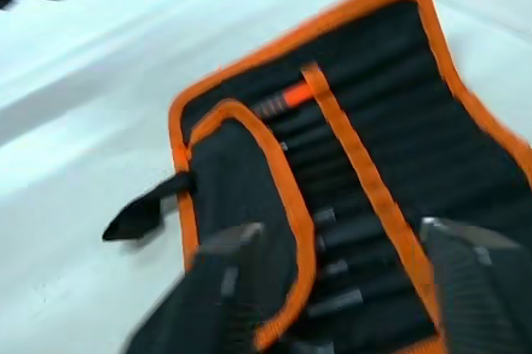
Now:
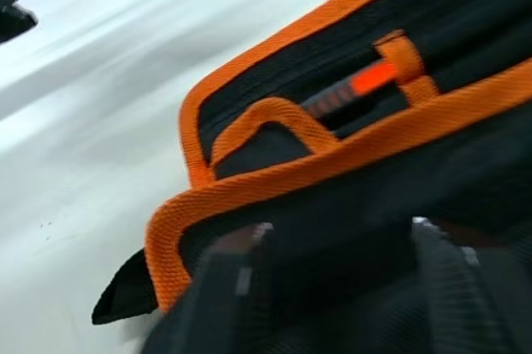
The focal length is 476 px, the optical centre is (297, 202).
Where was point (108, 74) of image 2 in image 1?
[73, 130]
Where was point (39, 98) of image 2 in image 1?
[2, 151]
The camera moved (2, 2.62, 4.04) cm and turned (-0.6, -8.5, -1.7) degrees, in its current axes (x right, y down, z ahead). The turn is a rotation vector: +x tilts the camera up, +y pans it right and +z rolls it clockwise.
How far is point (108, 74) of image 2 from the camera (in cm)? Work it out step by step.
In image 1: (73, 130)
Lens distortion: small
Without the rotation = (73, 130) rotated by (0.6, 8.5, 1.7) degrees = (156, 124)
Disparity in y = 124 - 74 = 50 px
Pixels from centre = 124 - 202 = -78 px
Depth = (focal length × move down - pixels from centre × move ahead) / disparity = (476 × 2.62 - (-78) × 4.04) / 50 = (1247.12 - (-315.12)) / 50 = 1562.24 / 50 = 31.2 cm
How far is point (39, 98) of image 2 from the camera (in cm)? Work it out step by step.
In image 1: (2, 151)
Lens distortion: small
Without the rotation = (2, 151) rotated by (0.6, 8.5, 1.7) degrees = (93, 143)
Disparity in x = 93 - 39 = 54 px
Pixels from centre = 93 - 297 = -204 px
Depth = (focal length × move right - pixels from centre × move ahead) / disparity = (476 × 2 - (-204) × 4.04) / 54 = (952 - (-824.16)) / 54 = 1776.16 / 54 = 32.9 cm
